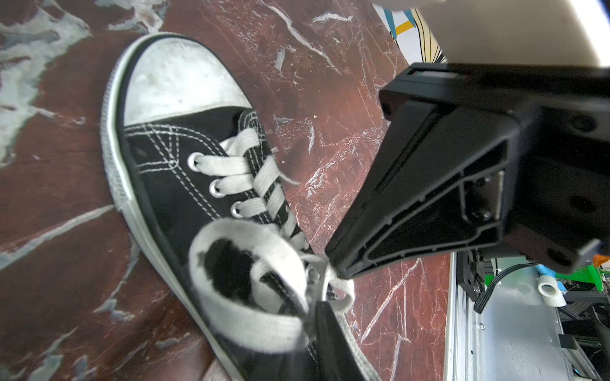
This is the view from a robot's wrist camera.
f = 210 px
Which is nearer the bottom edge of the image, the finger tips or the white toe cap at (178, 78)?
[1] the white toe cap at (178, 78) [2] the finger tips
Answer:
[2]
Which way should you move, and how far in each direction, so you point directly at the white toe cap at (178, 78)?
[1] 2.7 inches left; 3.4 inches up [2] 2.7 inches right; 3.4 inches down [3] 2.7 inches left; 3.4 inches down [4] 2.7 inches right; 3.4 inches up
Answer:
[1]
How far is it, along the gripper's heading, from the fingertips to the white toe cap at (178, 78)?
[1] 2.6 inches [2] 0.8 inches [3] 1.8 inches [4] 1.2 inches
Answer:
[1]
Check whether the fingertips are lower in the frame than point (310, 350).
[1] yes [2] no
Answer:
[2]
